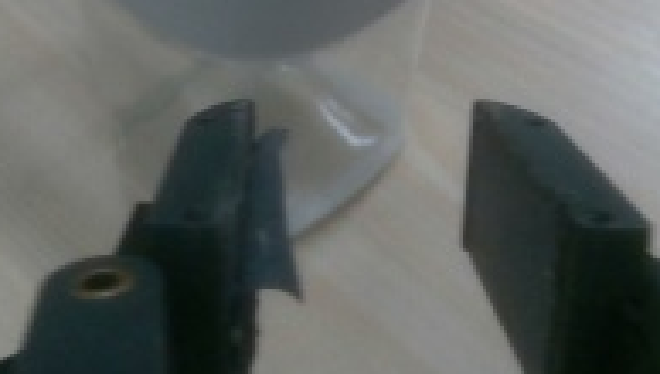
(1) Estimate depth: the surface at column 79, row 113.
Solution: Its depth is about 22.2 centimetres.
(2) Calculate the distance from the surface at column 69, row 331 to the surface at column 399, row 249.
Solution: It comes to 14.3 centimetres.
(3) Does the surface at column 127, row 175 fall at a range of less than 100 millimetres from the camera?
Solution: no
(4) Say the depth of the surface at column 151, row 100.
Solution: 22.7 centimetres.
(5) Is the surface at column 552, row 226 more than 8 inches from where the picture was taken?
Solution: no
